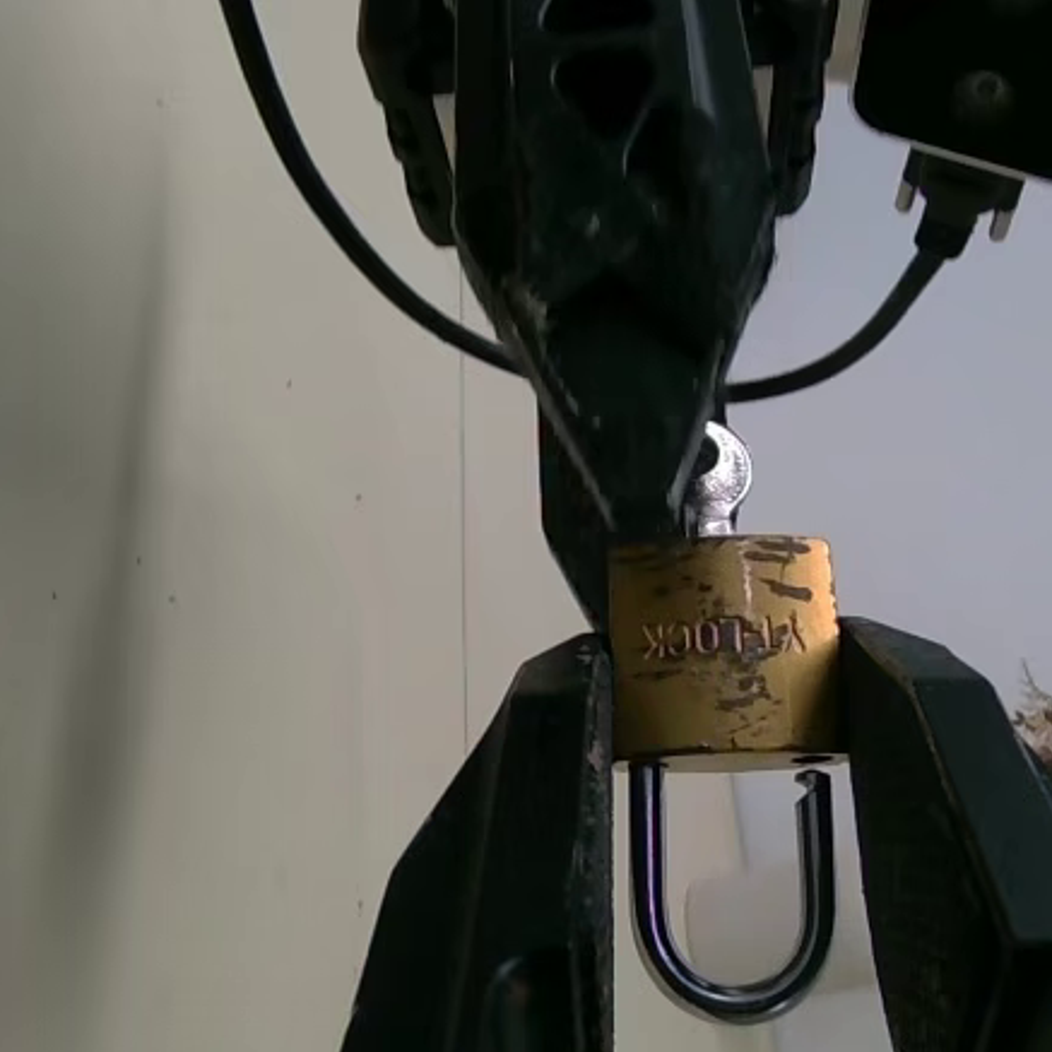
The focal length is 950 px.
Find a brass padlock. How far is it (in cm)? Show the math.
Position in the image: (720, 619)
Endpoints: (612, 654), (836, 650)
Size in the image = sqrt((836 - 612)^2 + (654 - 650)^2) = 224 px
Real size ≈ 2.2 cm
Distance = focal length * real size / size in the image = 950 * 2.2 / 224 = 9.3 cm
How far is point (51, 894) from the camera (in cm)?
18.7
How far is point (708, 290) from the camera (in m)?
0.087
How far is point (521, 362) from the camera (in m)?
0.093
